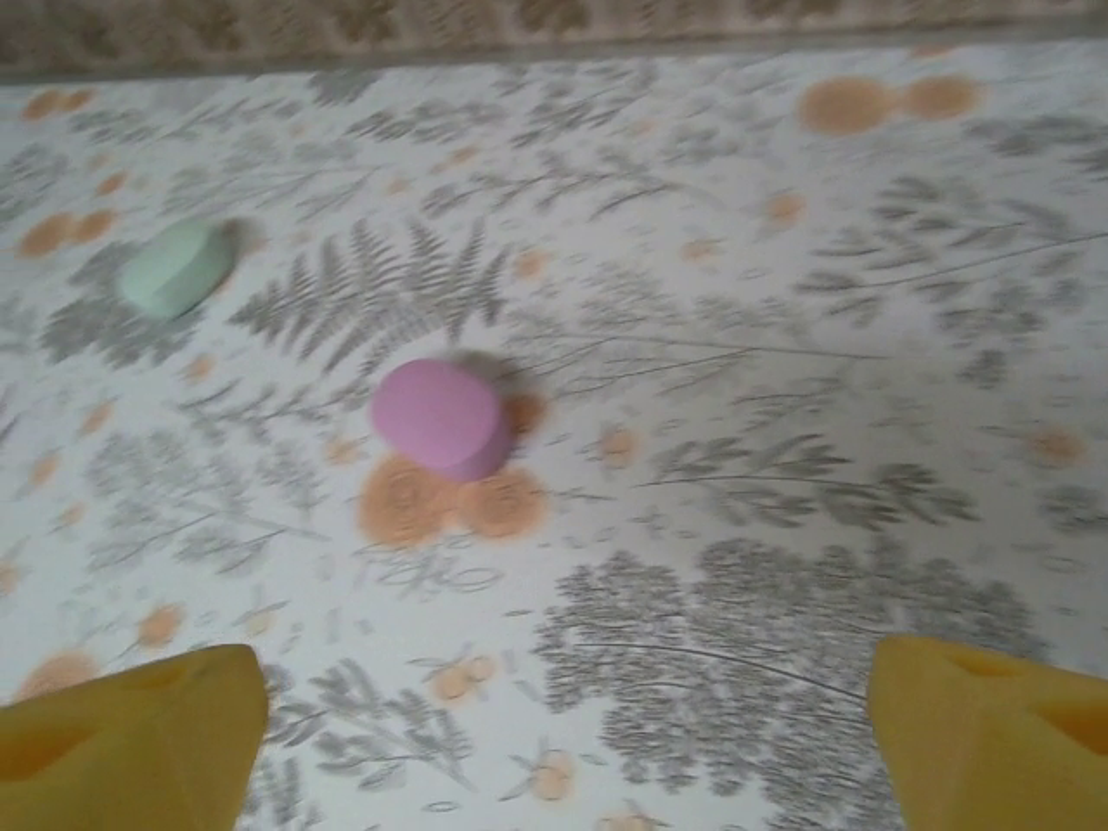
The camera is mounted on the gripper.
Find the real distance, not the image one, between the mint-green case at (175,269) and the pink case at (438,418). 19.6cm.
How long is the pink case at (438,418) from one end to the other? 6.2cm.
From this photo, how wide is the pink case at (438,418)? 4.2cm.
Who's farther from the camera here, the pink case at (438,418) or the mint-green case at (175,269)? The mint-green case.
